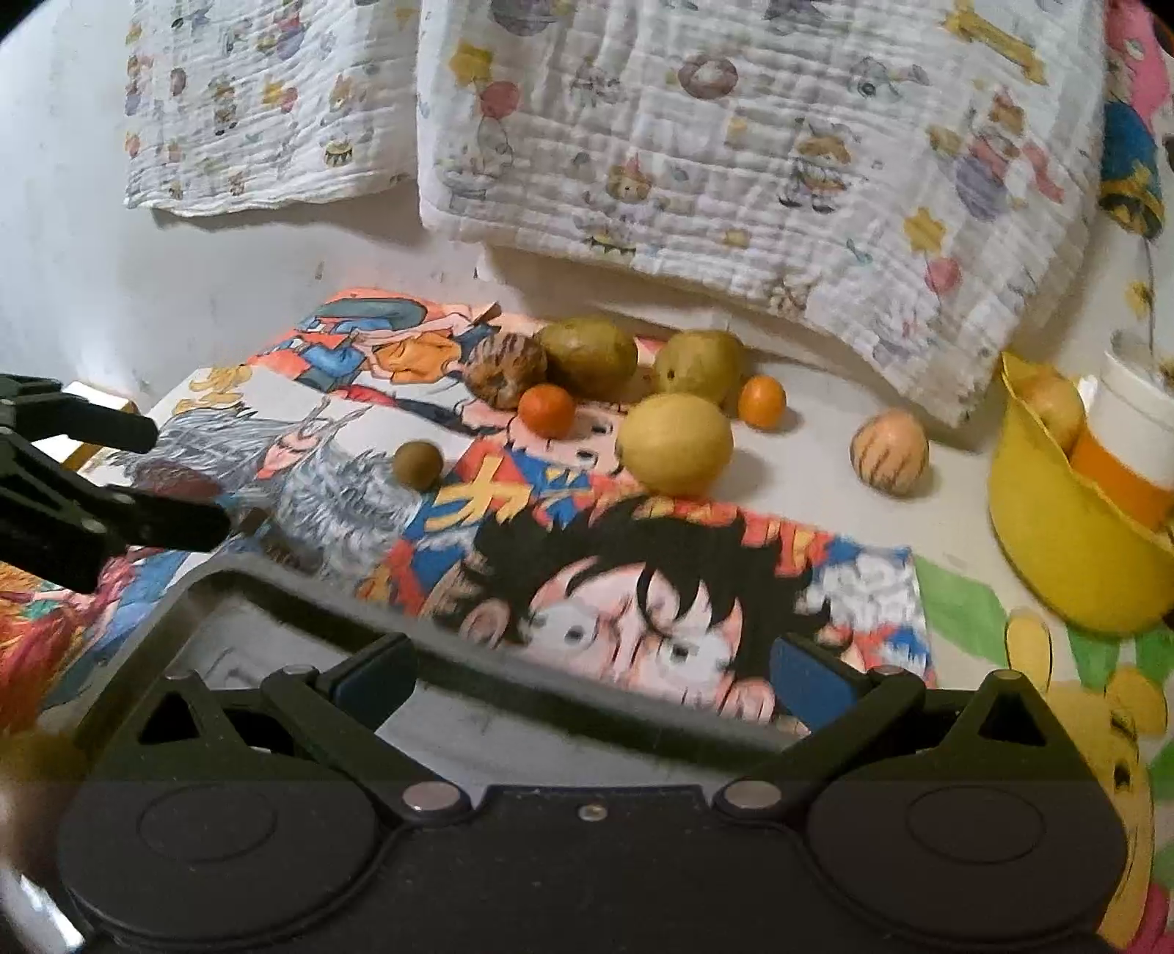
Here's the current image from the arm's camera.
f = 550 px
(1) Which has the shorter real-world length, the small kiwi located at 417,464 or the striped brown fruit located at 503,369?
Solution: the small kiwi
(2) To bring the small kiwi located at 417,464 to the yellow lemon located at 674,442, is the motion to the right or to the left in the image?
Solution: right
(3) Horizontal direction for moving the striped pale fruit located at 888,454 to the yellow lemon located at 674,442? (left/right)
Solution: left
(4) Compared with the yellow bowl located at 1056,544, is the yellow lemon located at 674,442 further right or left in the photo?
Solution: left
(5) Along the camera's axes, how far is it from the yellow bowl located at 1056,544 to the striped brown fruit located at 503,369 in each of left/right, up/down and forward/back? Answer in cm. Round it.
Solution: 32 cm left; 11 cm up; 10 cm forward
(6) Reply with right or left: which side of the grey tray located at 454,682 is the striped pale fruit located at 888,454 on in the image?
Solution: right
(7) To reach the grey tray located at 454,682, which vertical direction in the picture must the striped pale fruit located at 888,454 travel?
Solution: down
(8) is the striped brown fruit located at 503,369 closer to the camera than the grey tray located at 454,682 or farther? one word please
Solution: farther
